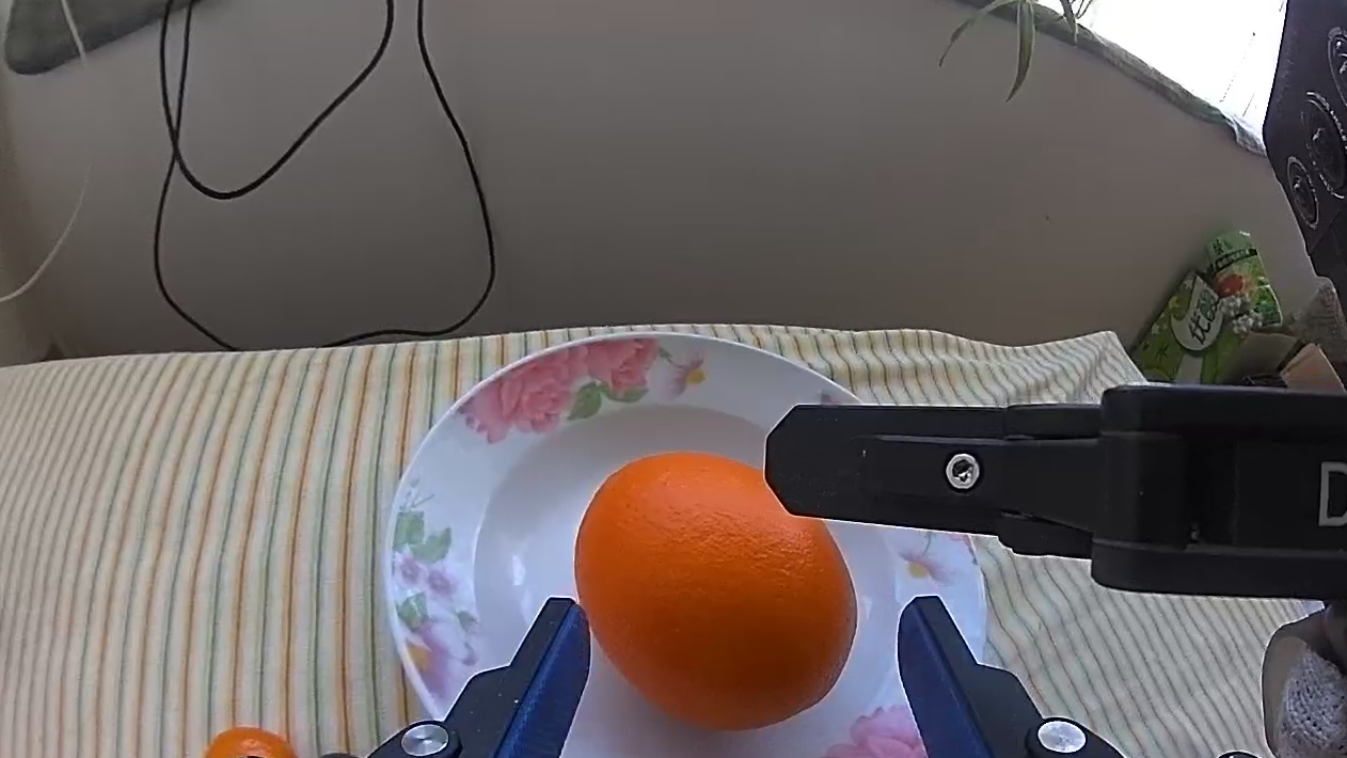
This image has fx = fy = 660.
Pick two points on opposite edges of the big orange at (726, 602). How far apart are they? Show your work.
Real size ≈ 6.9 cm
Opposite edges: (595, 495), (830, 688)
Size in the image = √((830 − 595)² + (688 − 495)²) = 304 px
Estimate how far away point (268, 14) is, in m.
0.242
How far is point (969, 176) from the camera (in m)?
0.490
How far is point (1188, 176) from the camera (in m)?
0.538
